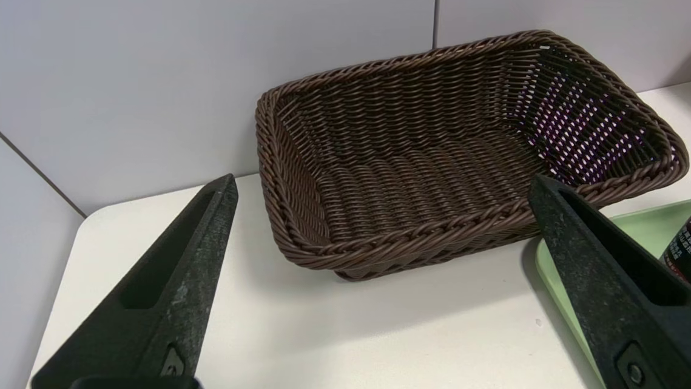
the spot at pixel [43, 329] depth (cm):
35.6
the spot at pixel [402, 42] distance to camera (cm):
36.1
which farther the spot at pixel [673, 194] vs the spot at pixel [475, 334]:
spot at pixel [673, 194]
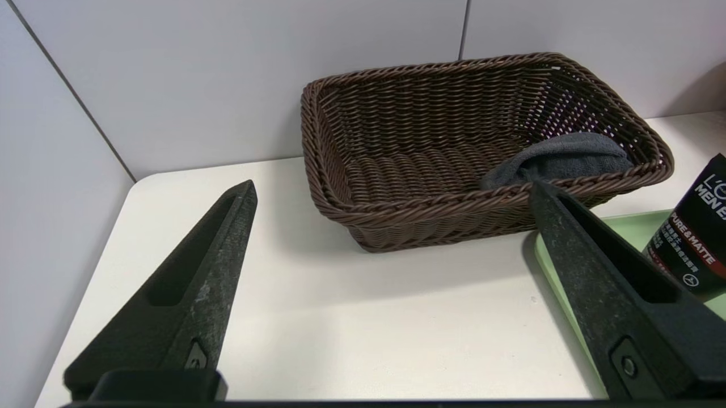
the spot at pixel [195, 146] depth (cm):
43.7
the spot at pixel [248, 117] distance to camera (cm):
41.7
which farther the spot at pixel [135, 21] vs the spot at pixel [673, 83]:
spot at pixel [673, 83]
